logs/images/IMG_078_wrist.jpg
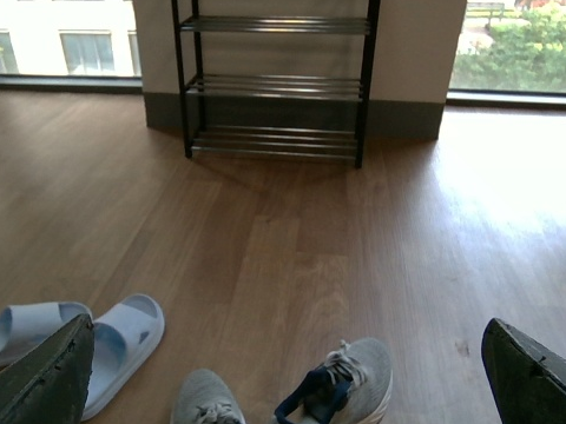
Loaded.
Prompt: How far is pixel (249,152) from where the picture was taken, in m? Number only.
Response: 1.32

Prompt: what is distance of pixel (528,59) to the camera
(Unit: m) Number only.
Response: 1.58

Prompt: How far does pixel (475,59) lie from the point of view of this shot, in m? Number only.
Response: 1.59

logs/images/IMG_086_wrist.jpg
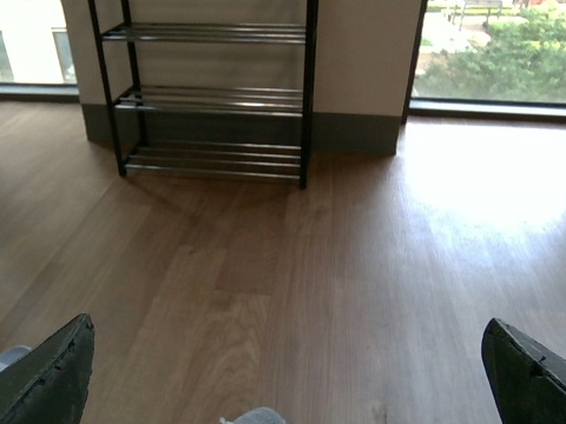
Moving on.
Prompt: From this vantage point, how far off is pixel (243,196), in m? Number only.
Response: 1.14

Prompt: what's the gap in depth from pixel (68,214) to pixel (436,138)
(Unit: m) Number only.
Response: 0.41

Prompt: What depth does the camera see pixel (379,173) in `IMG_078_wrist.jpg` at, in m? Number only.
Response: 1.24

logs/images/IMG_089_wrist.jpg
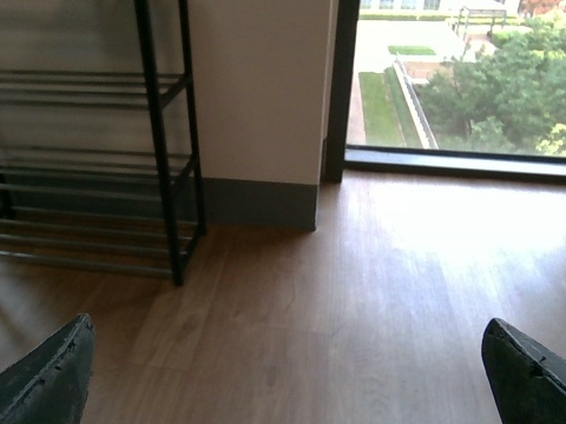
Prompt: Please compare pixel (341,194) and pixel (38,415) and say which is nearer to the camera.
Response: pixel (38,415)

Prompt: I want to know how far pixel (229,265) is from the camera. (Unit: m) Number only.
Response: 0.93

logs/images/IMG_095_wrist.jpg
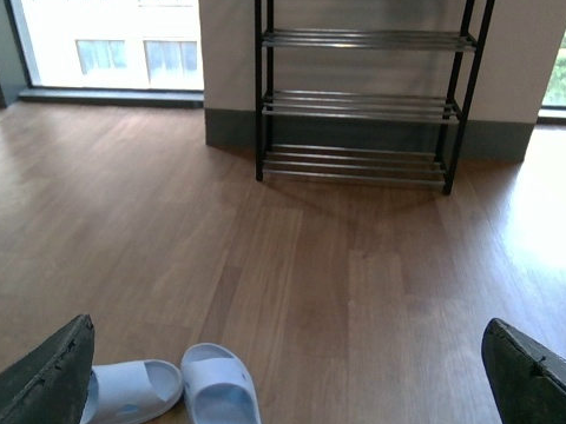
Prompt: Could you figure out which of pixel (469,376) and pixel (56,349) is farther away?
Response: pixel (469,376)

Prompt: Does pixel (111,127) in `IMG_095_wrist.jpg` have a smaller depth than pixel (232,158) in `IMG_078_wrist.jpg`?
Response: No

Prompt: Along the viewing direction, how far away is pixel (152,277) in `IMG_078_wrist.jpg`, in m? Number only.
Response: 0.86

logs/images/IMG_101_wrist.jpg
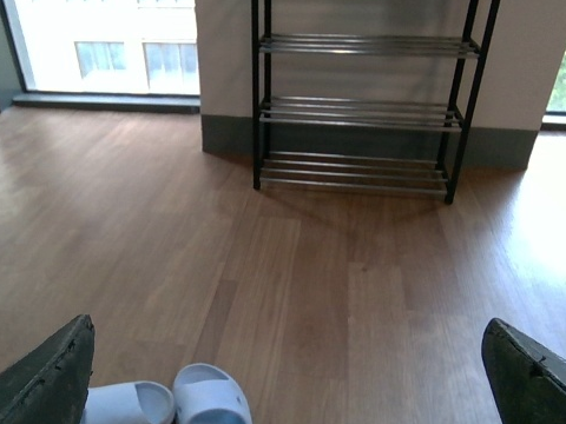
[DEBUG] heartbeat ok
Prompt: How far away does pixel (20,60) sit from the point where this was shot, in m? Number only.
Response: 1.71

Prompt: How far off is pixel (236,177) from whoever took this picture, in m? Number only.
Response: 1.28

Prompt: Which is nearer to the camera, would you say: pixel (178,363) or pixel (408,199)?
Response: pixel (178,363)

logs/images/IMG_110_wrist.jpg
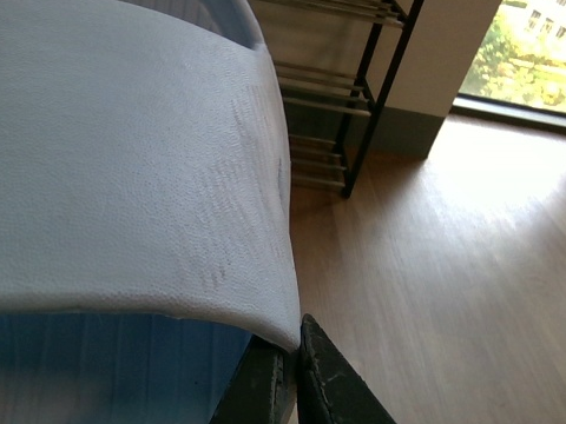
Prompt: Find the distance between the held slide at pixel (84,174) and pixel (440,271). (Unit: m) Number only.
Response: 0.85

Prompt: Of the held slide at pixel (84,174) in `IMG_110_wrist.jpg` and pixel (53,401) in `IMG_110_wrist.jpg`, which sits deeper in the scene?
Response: pixel (53,401) in `IMG_110_wrist.jpg`

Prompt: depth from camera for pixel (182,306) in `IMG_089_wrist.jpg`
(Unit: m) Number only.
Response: 0.83

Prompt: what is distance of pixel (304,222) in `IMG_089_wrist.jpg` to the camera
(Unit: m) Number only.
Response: 1.08

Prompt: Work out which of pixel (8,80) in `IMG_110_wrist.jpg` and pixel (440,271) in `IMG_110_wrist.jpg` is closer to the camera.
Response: pixel (8,80) in `IMG_110_wrist.jpg`

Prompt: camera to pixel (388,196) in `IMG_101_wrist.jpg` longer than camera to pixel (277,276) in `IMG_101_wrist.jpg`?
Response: Yes

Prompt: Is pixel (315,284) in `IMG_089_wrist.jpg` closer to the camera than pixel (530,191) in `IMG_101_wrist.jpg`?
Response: Yes

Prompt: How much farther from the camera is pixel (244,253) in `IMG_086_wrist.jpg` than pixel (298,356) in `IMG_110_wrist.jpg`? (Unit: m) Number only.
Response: 0.86

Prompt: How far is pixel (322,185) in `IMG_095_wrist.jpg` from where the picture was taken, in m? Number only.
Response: 1.24

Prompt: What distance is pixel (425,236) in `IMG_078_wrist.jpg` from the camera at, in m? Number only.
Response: 1.00

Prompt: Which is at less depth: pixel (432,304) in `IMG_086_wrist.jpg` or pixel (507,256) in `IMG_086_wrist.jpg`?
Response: pixel (432,304) in `IMG_086_wrist.jpg`

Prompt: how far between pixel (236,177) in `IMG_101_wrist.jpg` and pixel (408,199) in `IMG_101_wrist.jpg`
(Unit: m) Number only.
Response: 0.45

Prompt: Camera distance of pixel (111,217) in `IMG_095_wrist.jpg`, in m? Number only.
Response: 1.07

